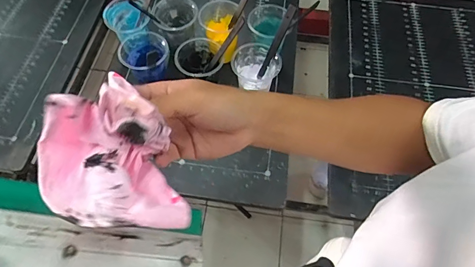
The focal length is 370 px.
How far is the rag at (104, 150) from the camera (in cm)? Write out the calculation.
Endpoints: (111, 71), (111, 227)
Physical size ≈ 12.1 cm
Size in the image = 227 − 71 = 156 px
Depth = focal length × physical size / size in the image = 370 × 12.1 / 156 = 28.7 cm
